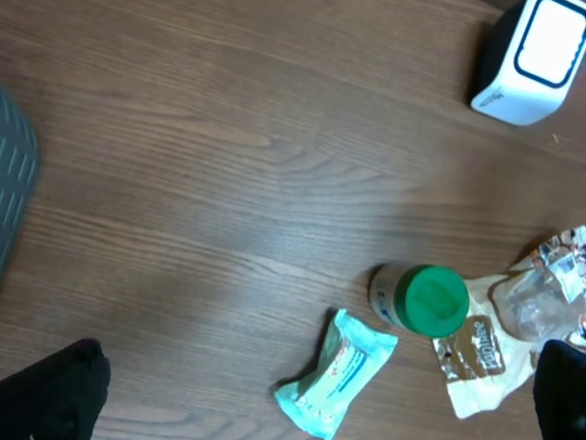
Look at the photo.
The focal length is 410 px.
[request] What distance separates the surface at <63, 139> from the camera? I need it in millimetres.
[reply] 390 mm
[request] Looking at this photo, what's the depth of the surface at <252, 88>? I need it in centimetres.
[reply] 43.2 cm
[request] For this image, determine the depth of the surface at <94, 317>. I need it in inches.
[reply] 15.1 in
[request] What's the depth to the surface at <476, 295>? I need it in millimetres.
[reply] 454 mm
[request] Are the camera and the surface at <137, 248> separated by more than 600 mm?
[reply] No
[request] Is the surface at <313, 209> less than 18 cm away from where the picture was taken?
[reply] No
